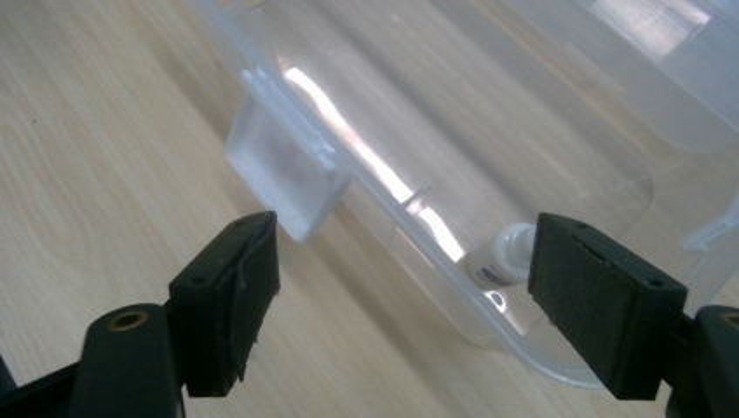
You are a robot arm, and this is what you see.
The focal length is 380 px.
From where the picture was taken, the frosted latch at <284, 171> is about 19.6 cm away.
The frosted latch at <284, 171> lies at a distance from the point at <595, 220> of about 20.8 cm.
In camera coordinates, the point at <39, 70> has a depth of 27.9 cm.
Looking through the camera, the point at <96, 122> is about 26.8 cm away.
